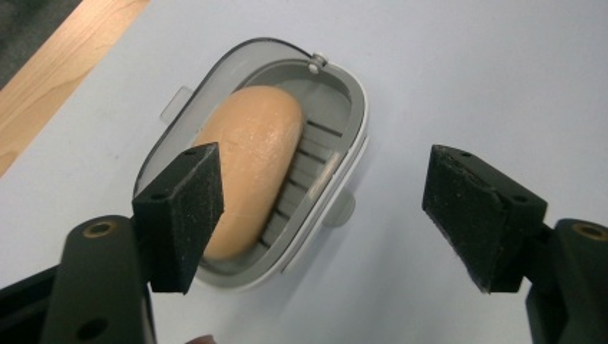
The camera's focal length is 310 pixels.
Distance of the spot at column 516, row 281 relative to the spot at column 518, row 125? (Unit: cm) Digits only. 17.0
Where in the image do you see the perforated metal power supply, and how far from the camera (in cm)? not visible
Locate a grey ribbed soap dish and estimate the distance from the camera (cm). column 357, row 121, 17.5 cm
